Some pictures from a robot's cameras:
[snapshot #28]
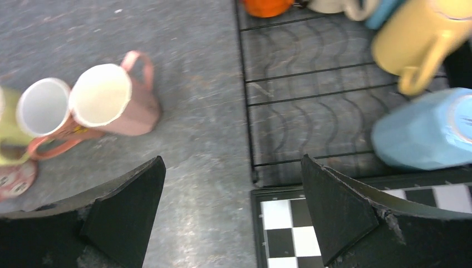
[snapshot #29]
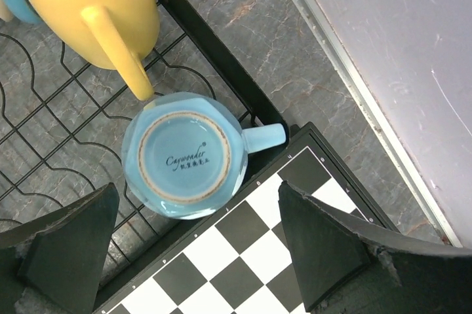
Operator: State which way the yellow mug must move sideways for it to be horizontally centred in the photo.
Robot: Right
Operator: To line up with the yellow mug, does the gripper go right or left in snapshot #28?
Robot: Right
